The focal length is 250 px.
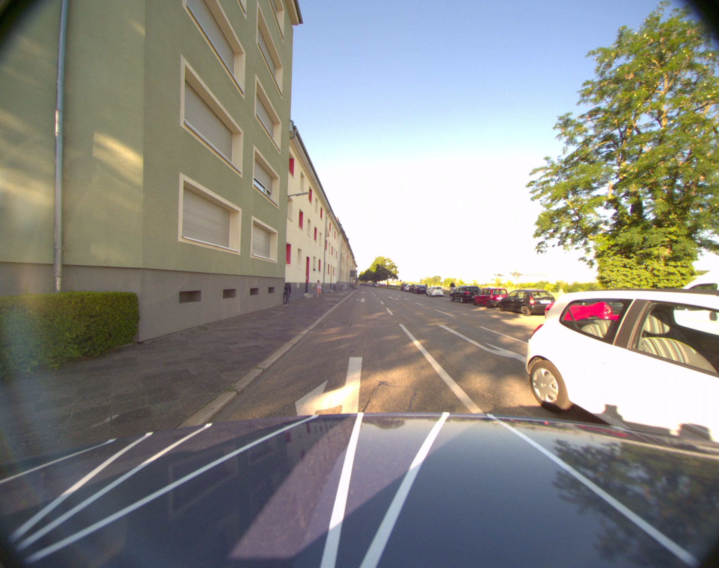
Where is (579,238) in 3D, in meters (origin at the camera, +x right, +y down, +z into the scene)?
(16.08, -3.51, 18.60)

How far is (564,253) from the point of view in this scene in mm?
17508

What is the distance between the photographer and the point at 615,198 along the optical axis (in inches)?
549

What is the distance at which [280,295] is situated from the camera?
14.4 meters

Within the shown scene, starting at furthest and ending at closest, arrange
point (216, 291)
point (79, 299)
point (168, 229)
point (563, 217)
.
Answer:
point (563, 217)
point (216, 291)
point (168, 229)
point (79, 299)

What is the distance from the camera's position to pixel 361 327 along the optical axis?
948cm

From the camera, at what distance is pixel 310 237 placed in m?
22.6

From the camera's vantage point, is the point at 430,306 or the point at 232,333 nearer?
the point at 232,333

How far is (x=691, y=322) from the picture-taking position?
1.86m

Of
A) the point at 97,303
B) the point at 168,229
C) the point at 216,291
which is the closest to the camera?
the point at 97,303

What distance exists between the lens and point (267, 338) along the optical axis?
23.8ft

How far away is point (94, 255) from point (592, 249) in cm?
2381

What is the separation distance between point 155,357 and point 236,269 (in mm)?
4670

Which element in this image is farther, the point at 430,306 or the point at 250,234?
the point at 430,306

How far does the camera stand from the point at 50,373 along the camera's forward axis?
3738 mm

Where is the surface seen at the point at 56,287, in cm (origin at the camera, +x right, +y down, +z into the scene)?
(-557, 2, 461)

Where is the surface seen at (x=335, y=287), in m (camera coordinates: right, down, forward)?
(-4.10, 0.08, 41.07)

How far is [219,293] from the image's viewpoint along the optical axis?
27.3 ft

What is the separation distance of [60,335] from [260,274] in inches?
305

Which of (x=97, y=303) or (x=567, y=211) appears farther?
(x=567, y=211)

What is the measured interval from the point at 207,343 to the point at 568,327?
23.4ft

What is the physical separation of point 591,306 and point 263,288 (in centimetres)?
1161

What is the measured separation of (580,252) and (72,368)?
2433 cm
